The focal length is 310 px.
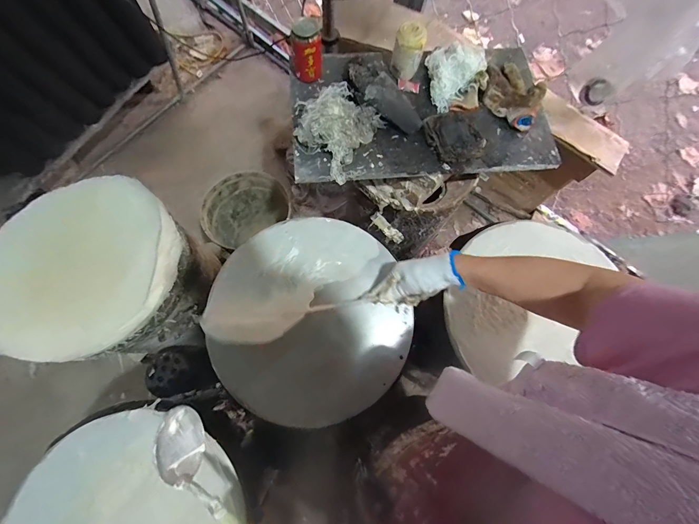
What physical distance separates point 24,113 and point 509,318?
1859 mm

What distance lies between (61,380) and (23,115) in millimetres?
1087

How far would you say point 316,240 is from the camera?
63.7 cm

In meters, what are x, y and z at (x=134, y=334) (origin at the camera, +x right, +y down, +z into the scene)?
(-0.436, 0.148, 0.637)

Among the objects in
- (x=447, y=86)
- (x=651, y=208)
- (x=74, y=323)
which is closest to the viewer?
(x=74, y=323)

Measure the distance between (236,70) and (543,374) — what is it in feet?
6.855

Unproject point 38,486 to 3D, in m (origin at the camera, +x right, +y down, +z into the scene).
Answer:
(-0.512, 0.371, 0.516)

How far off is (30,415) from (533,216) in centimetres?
242.2

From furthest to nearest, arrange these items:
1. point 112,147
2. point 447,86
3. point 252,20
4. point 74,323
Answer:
point 252,20 → point 112,147 → point 447,86 → point 74,323

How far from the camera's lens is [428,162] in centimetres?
70.6

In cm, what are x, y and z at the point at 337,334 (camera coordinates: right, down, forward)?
(-2.2, 13.4, 58.1)

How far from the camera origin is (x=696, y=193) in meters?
1.777

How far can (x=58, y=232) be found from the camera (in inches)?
26.37

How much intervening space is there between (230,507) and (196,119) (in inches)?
72.10

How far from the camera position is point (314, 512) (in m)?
1.208

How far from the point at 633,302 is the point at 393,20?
1317 millimetres

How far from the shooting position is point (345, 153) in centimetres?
68.5

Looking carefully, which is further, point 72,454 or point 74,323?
point 74,323

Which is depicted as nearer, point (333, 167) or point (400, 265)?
point (400, 265)

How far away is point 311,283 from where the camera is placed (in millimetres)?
611

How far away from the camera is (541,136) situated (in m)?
0.735

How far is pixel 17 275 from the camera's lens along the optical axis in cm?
63.1

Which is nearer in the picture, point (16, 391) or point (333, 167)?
point (333, 167)
